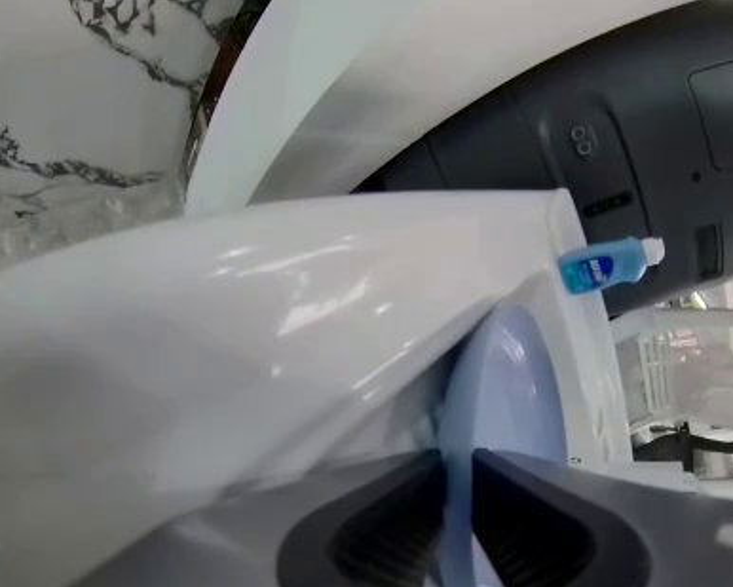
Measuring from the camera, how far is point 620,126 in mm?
283

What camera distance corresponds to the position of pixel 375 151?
467 mm

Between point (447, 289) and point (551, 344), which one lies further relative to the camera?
point (551, 344)

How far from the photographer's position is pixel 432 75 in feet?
0.97

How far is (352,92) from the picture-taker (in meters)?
0.29

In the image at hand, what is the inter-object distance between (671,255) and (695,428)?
702 millimetres

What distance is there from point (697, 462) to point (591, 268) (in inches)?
36.83

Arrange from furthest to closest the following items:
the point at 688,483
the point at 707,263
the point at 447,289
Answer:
the point at 707,263 > the point at 688,483 > the point at 447,289

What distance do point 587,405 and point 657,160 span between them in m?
0.39

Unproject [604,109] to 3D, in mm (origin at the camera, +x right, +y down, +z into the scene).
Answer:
(329, -288, 287)

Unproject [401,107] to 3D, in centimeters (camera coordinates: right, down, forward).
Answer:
(3.6, -25.4, 35.4)

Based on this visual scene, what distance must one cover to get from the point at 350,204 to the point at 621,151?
0.48m

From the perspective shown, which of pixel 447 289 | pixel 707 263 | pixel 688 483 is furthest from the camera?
pixel 707 263

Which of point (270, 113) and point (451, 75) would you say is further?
point (270, 113)

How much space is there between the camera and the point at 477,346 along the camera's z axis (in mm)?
124

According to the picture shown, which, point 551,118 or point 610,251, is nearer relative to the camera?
point 610,251

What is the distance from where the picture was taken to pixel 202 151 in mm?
532

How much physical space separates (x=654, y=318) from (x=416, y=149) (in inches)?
26.72

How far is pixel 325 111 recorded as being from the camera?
31.5 centimetres

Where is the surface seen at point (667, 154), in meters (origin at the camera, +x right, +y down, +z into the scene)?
(0.424, -0.225, 0.251)

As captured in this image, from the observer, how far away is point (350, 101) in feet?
1.02

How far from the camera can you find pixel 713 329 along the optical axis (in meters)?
0.34

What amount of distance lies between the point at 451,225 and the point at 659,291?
562 millimetres
